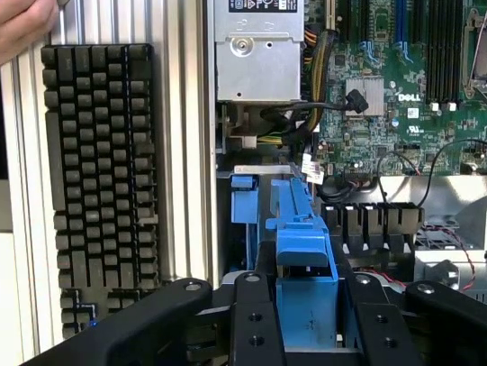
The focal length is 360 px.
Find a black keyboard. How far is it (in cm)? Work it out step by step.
Pixel: (97, 96)
Edge pixels: (52, 191), (155, 188)
Size in the image = √((155 - 52)² + (191 - 188)²) = 103 px
Physical size ≈ 11.9 cm
Depth = focal length × physical size / size in the image = 360 × 11.9 / 103 = 41.6 cm
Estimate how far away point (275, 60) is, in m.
0.266
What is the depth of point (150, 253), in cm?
41.7
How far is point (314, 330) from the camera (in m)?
0.115
